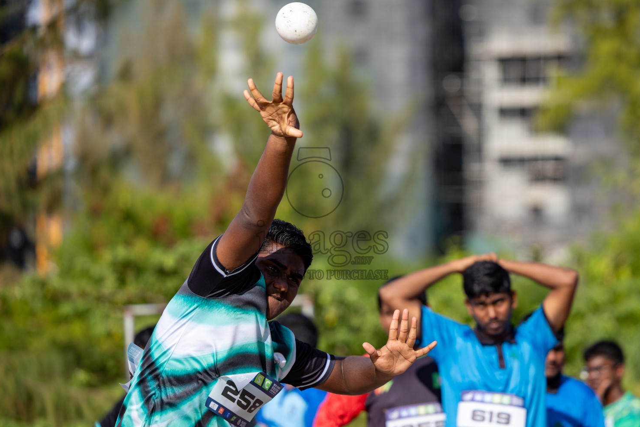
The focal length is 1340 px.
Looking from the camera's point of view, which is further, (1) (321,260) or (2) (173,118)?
(2) (173,118)

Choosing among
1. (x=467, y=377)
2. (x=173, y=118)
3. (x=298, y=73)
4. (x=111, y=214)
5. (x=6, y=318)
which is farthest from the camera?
(x=298, y=73)

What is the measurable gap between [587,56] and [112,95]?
11965 mm

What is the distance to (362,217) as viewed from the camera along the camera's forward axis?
41248mm

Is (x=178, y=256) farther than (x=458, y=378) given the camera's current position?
Yes

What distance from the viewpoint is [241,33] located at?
1553 inches

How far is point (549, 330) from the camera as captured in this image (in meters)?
6.94

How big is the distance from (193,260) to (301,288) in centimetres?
186

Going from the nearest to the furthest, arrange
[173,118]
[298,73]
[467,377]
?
[467,377]
[173,118]
[298,73]

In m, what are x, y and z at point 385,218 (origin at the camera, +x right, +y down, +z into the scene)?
(2.15, 0.15, 43.93)

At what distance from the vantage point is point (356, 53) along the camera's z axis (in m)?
60.2

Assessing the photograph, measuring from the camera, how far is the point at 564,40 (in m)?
65.8

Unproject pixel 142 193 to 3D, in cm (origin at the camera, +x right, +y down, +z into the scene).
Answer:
(-349, -38, 2630)

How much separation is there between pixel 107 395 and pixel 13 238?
885 centimetres

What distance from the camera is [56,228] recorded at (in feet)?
116

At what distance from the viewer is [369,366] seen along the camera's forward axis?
4.67m

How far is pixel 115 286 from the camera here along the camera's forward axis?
18.9m

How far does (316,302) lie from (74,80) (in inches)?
207

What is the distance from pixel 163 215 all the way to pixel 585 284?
336 inches

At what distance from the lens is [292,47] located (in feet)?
183

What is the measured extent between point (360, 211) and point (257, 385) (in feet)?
123

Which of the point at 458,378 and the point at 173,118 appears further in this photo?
the point at 173,118

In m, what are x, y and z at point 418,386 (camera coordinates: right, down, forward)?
(0.53, 0.92, 7.16)
